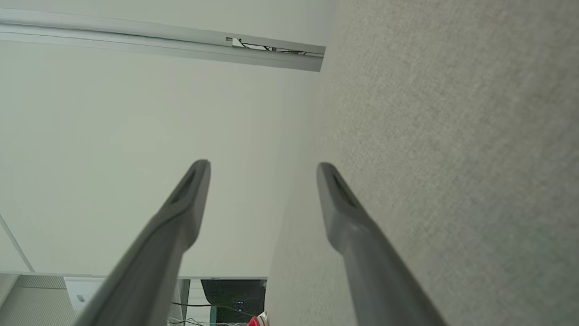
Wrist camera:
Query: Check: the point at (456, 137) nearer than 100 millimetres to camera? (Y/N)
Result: N.
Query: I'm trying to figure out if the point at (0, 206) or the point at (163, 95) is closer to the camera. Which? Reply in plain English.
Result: Pretty sure it's the point at (163, 95).
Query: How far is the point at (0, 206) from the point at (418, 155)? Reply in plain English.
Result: I get 1242 millimetres.
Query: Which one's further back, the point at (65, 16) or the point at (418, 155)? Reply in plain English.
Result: I think the point at (65, 16).
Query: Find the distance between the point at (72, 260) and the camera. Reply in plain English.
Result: Roughly 1025 millimetres.
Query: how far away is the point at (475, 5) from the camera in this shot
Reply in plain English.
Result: Somewhere near 137 millimetres.
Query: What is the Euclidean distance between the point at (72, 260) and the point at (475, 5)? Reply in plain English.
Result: They're about 1408 millimetres apart.
